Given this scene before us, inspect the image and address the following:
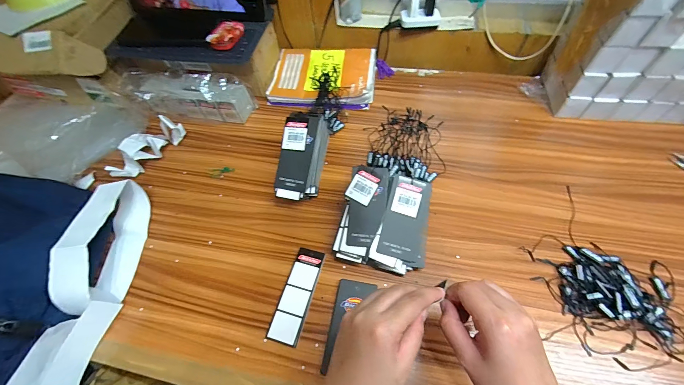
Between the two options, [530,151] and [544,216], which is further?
[530,151]

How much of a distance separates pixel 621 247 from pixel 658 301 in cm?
7.0

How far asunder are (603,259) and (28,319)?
2.333 ft

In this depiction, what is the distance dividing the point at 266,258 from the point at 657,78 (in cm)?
62.8

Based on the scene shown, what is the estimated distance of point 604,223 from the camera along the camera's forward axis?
40.7 centimetres

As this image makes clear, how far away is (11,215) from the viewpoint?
1.364 ft

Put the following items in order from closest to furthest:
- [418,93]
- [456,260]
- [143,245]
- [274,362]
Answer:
[274,362] → [456,260] → [143,245] → [418,93]

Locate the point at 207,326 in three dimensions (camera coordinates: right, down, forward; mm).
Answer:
(-172, 172, 374)

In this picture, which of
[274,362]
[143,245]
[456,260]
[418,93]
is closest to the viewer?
[274,362]

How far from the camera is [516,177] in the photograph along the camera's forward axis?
0.46m

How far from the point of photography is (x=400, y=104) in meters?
0.56

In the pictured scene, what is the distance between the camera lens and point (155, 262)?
0.42 meters

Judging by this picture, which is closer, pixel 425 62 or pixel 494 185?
pixel 494 185

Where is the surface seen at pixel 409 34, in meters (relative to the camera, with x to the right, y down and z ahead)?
(0.133, -0.309, 0.574)

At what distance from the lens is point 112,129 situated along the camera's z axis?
0.54 m

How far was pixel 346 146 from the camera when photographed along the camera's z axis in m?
0.51

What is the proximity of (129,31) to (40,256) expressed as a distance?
0.47 m

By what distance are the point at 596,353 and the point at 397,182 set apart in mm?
295

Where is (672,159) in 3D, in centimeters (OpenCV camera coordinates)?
(51.2, -5.1, 45.3)

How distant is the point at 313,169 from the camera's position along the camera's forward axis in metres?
0.43

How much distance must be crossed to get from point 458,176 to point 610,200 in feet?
0.69

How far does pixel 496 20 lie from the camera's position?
22.30 inches

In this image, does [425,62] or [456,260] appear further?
[425,62]
